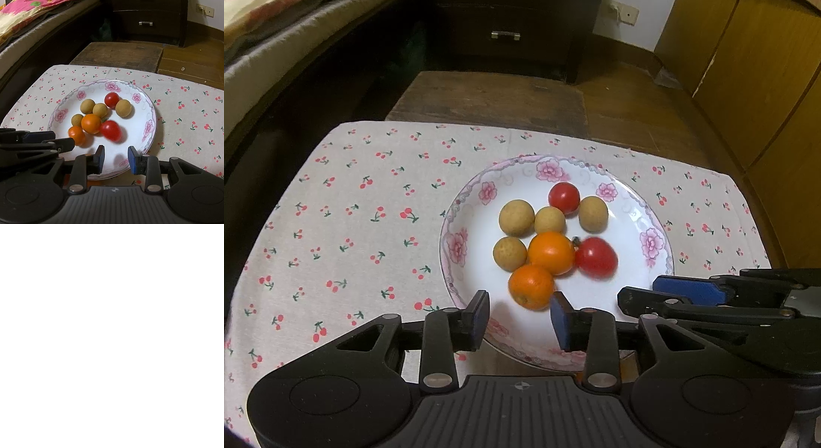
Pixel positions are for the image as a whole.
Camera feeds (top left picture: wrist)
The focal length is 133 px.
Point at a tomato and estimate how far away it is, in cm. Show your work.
Pixel: (110, 130)
Endpoints: (102, 123), (121, 138)
Span in the image = sqrt((121 - 102)^2 + (138 - 123)^2) = 24 px
Actual span ≈ 3.7 cm
Depth = focal length * actual span / span in the image = 133 * 3.7 / 24 = 20.5 cm
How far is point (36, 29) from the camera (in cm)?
33.7
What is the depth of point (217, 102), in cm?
21.2
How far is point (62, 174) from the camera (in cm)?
7.9
